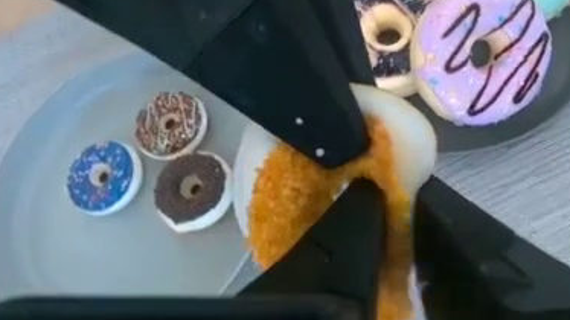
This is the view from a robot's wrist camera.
<question>camera to the point at (x=229, y=226) distance pls</question>
<answer>319 mm.</answer>
<question>Now find how far the mini orange-glazed donut at (x=304, y=197) is from the point at (x=265, y=204).</question>
<answer>8 mm.</answer>
<question>How much is the distance from the point at (x=320, y=105) to the point at (x=211, y=55)?</question>
<answer>23 mm.</answer>
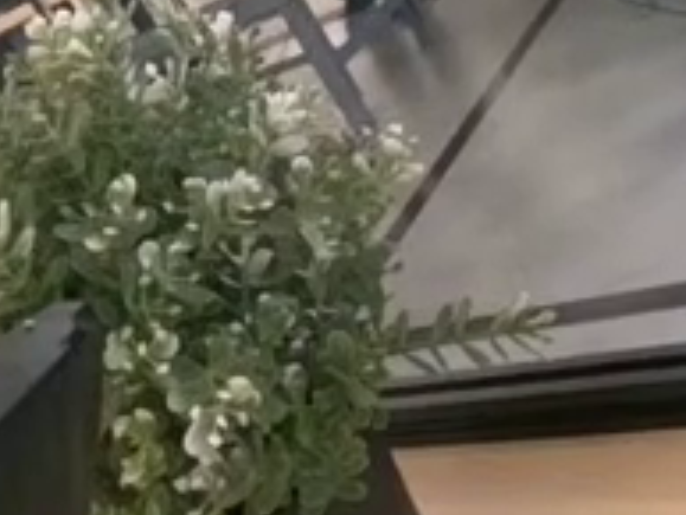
<question>camera to the potted plant at (x=158, y=307) distance pls</question>
<answer>271 mm.</answer>
<question>Now find how far the point at (x=286, y=5) is from the potted plant at (x=158, y=307).</question>
<answer>2680 mm.</answer>
<question>How much is the distance from the point at (x=534, y=175) to the point at (x=239, y=264)?</question>
<answer>2066 mm.</answer>
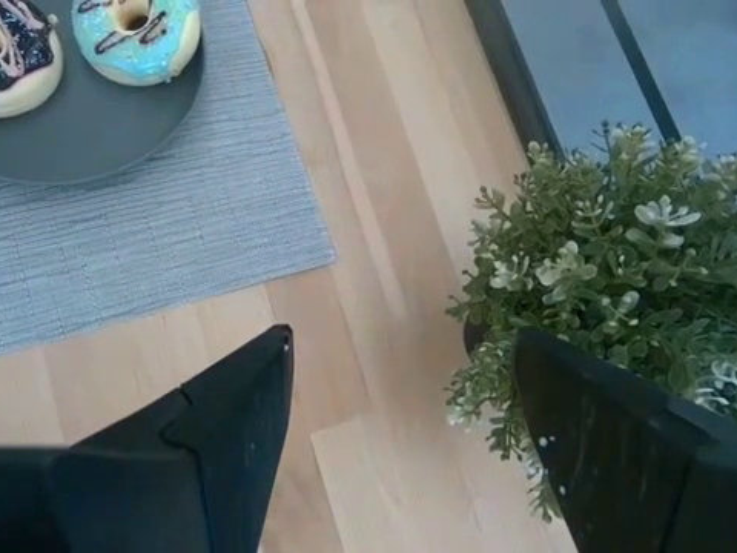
<question>camera to the potted plant at (x=659, y=292) distance pls</question>
<answer>201 mm.</answer>
<question>Now find how far the potted plant at (x=659, y=292) is from the point at (x=307, y=201).</question>
<answer>236 mm.</answer>
<question>How much is the distance from the point at (x=696, y=370) to the point at (x=651, y=370)?</question>
<answer>17 mm.</answer>
